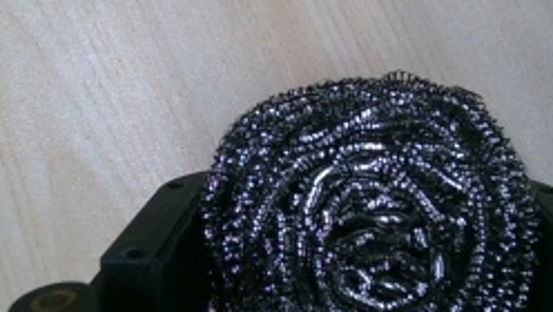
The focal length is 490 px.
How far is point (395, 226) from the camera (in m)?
0.060
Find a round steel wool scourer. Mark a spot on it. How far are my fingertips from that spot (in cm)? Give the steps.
Where the fingertips would meet: at (345, 197), depth ≈ 11.2 cm
Round steel wool scourer: at (369, 208), depth ≈ 6.1 cm
Forward = object depth - fingertip depth = 6.1 - 11.2 = -5.1 cm
Right of the fingertips ≈ -0.1 cm
Down from the fingertips ≈ -0.2 cm
Distance = √(forward² + right² + down²) = √((-5.1)² + (-0.1)² + (-0.2)²) = 5.1 cm
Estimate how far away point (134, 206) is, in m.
0.117
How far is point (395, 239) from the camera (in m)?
0.060
